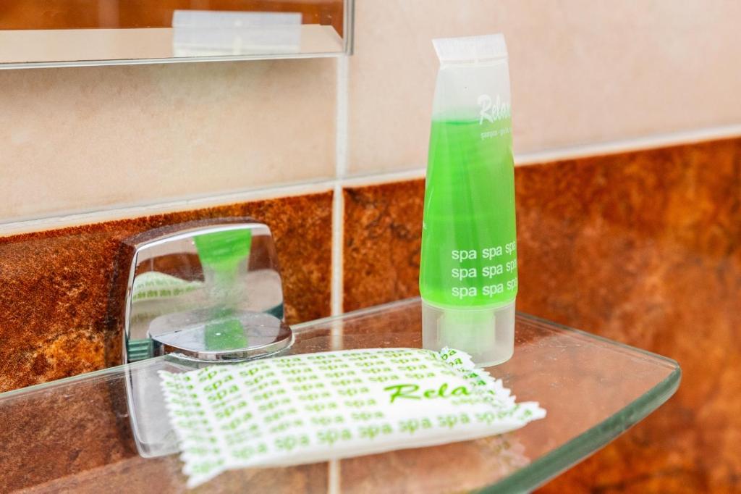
Comparing the wrapped toiletry packet and the white bottle cap, the more distant object is the white bottle cap.
A ruler laid along the wrapped toiletry packet would read about 122 millimetres.
Width-wise, the green shampoo bottle comes in at 32 millimetres.
The length of the green shampoo bottle is about 120 millimetres.
The longest visible dimension of the white bottle cap is 35 millimetres.
The camera is separated from the green shampoo bottle by 466 millimetres.
